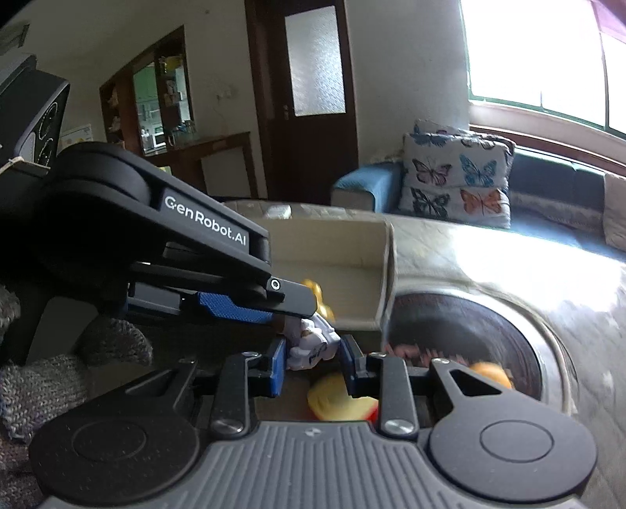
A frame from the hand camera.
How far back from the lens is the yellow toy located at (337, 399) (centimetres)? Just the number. 20.2
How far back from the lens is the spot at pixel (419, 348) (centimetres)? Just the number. 26.9
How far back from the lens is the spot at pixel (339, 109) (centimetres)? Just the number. 210.5
